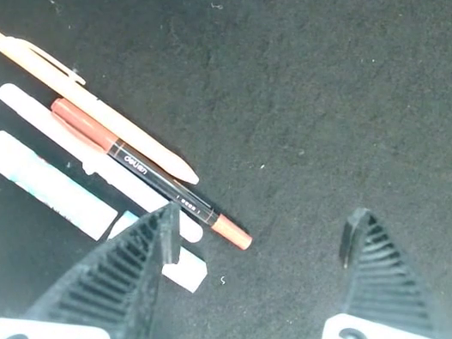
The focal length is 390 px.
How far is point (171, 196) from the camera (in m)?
0.239
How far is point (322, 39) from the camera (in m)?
0.239
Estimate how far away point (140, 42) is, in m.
0.234
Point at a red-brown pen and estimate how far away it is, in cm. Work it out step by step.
Location: (64, 109)
Edge pixels: (53, 102), (249, 246)
Span in pixels = √((249 − 53)² + (246 − 102)²) = 243 px
Actual span ≈ 14.6 cm
Depth = focal length × actual span / span in pixels = 390 × 14.6 / 243 = 23.4 cm
